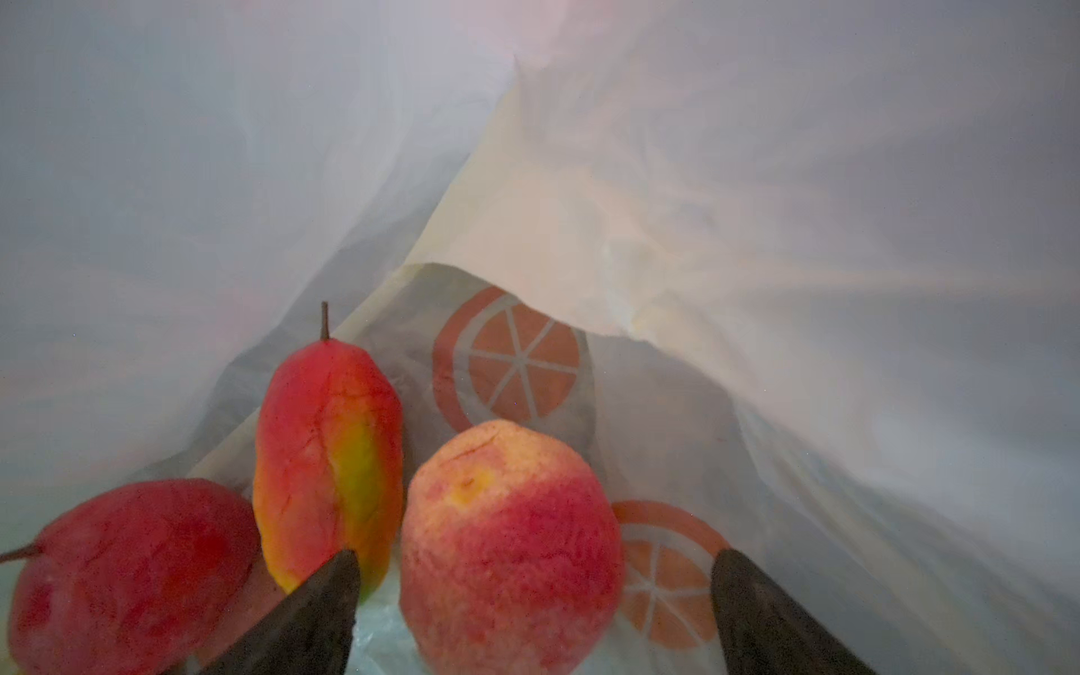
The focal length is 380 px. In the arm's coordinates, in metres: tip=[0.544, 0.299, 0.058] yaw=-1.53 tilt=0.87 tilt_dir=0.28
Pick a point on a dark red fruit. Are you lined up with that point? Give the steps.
Dark red fruit: at (127, 578)
Going straight down, the gripper lands at: (536, 561)
Offset right in the picture ≈ -0.125 m
Offset up in the picture ≈ -0.009 m
Picture right, in the arm's axes = (cos(yaw), sin(yaw)) = (cos(-1.53), sin(-1.53)) = (0.041, -0.999)
Picture up, in the arm's axes = (-sin(yaw), cos(yaw)) = (0.999, 0.041)
Move = offset right · picture right + offset up · picture up = -0.125 · (0.041, -0.999) + (-0.009) · (0.999, 0.041) = (-0.014, 0.125) m
Goal = tip + move = (0.544, 0.299) + (-0.014, 0.125) = (0.530, 0.424) m
Length of the move = √((-0.014)² + 0.125²) = 0.126 m
Lined up (within 0.02 m)? 0.126 ≥ 0.02, so no
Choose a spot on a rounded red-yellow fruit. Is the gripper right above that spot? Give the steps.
Rounded red-yellow fruit: at (508, 544)
Going straight down, the gripper lands at: (536, 561)
Offset right in the picture ≈ -0.005 m
Offset up in the picture ≈ 0.004 m
Picture right, in the arm's axes = (cos(yaw), sin(yaw)) = (cos(-1.53), sin(-1.53)) = (0.041, -0.999)
Picture up, in the arm's axes = (-sin(yaw), cos(yaw)) = (0.999, 0.041)
Move = offset right · picture right + offset up · picture up = -0.005 · (0.041, -0.999) + 0.004 · (0.999, 0.041) = (0.004, 0.005) m
Goal = tip + move = (0.544, 0.299) + (0.004, 0.005) = (0.548, 0.304) m
Length of the move = √(0.004² + 0.005²) = 0.006 m
Lined up (within 0.02 m)? 0.006 < 0.02, so yes
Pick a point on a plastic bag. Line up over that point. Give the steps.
Plastic bag: at (759, 235)
Going straight down, the gripper lands at: (536, 561)
Offset right in the picture ≈ 0.079 m
Offset up in the picture ≈ 0.105 m
Picture right, in the arm's axes = (cos(yaw), sin(yaw)) = (cos(-1.53), sin(-1.53)) = (0.041, -0.999)
Picture up, in the arm's axes = (-sin(yaw), cos(yaw)) = (0.999, 0.041)
Move = offset right · picture right + offset up · picture up = 0.079 · (0.041, -0.999) + 0.105 · (0.999, 0.041) = (0.108, -0.075) m
Goal = tip + move = (0.544, 0.299) + (0.108, -0.075) = (0.652, 0.224) m
Length of the move = √(0.108² + (-0.075)²) = 0.131 m
Lined up before moving (within 0.02 m)? 0.131 ≥ 0.02, so no
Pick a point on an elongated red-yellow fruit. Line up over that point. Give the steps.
Elongated red-yellow fruit: at (330, 466)
Going straight down, the gripper lands at: (536, 561)
Offset right in the picture ≈ -0.063 m
Offset up in the picture ≈ 0.022 m
Picture right, in the arm's axes = (cos(yaw), sin(yaw)) = (cos(-1.53), sin(-1.53)) = (0.041, -0.999)
Picture up, in the arm's axes = (-sin(yaw), cos(yaw)) = (0.999, 0.041)
Move = offset right · picture right + offset up · picture up = -0.063 · (0.041, -0.999) + 0.022 · (0.999, 0.041) = (0.019, 0.064) m
Goal = tip + move = (0.544, 0.299) + (0.019, 0.064) = (0.563, 0.363) m
Length of the move = √(0.019² + 0.064²) = 0.067 m
Lined up before moving (within 0.02 m)? 0.067 ≥ 0.02, so no
